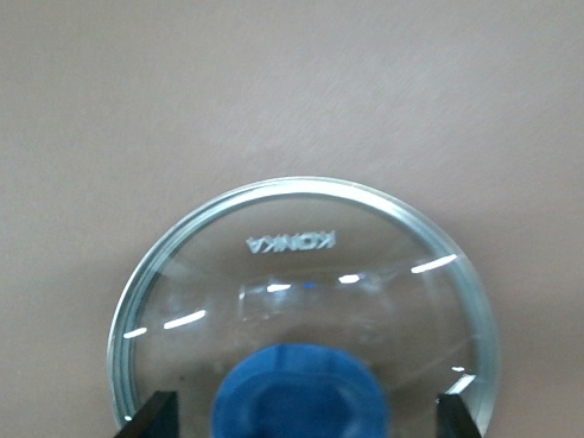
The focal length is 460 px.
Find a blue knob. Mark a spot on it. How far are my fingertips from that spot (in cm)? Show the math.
Where the fingertips would meet: at (309, 403), depth ≈ 16.4 cm
Blue knob: at (302, 420), depth ≈ 17.7 cm
Forward = object depth - fingertip depth = 17.7 - 16.4 = 1.3 cm
Right of the fingertips ≈ -0.4 cm
Down from the fingertips ≈ 1.2 cm
Total distance = sqrt(forward^2 + right^2 + down^2) = sqrt(1.3^2 + (-0.4)^2 + 1.2^2) = 1.8 cm
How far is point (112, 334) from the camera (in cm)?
20.7
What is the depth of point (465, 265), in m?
0.208
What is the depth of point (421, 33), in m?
0.201
